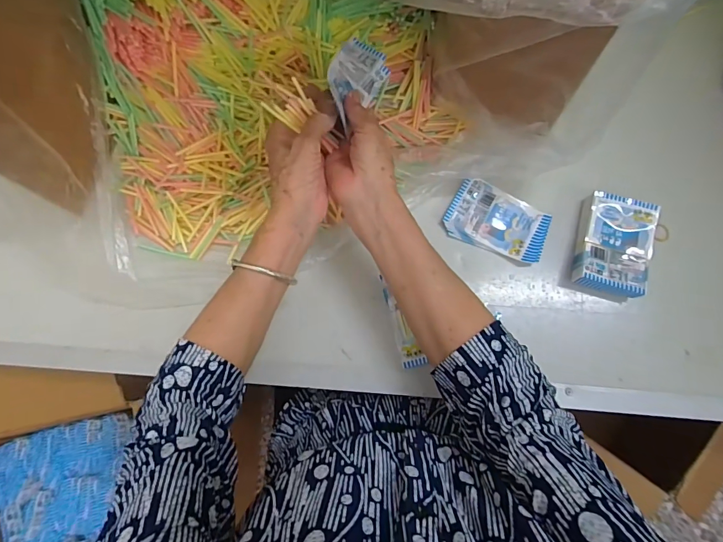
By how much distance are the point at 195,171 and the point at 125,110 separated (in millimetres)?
103

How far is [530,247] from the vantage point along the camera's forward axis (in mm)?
458

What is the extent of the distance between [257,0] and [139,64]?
0.152 meters

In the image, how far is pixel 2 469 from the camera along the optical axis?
0.622 metres

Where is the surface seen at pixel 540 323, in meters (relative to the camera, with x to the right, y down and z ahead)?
(0.200, 0.059, 0.449)

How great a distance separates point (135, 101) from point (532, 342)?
520mm

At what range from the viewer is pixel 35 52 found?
14.94 inches

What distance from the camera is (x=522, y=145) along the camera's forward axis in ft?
1.425

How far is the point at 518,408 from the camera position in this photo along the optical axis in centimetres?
31.1

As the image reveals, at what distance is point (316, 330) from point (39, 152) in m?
0.312

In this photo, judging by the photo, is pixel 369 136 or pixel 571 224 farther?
pixel 571 224

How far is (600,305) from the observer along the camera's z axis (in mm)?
446

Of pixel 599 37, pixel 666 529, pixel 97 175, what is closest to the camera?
pixel 599 37

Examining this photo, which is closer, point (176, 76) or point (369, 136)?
point (369, 136)

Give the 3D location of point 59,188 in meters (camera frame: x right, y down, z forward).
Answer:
(-0.296, -0.081, 0.408)

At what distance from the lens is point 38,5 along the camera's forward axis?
0.374 m

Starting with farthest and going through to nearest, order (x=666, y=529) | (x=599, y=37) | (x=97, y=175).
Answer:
(x=666, y=529)
(x=97, y=175)
(x=599, y=37)

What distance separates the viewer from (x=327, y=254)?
467 millimetres

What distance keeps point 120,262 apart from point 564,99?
0.485m

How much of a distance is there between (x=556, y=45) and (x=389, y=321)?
30.2cm

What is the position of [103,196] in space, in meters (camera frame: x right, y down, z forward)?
(-0.281, -0.081, 0.453)

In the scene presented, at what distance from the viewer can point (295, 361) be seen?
1.494 ft
